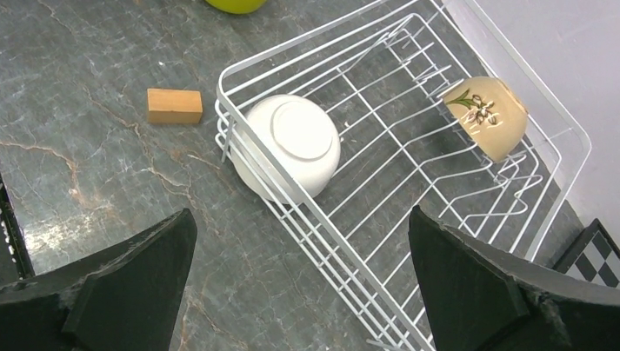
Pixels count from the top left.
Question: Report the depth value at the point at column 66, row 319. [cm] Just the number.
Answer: 6.9

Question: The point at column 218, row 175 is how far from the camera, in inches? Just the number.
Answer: 14.8

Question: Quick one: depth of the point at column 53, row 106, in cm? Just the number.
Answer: 33.3

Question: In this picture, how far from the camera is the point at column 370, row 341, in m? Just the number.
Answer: 0.373

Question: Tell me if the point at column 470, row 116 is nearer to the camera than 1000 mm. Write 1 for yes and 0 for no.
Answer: 1

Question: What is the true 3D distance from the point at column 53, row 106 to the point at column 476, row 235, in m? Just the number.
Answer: 0.500

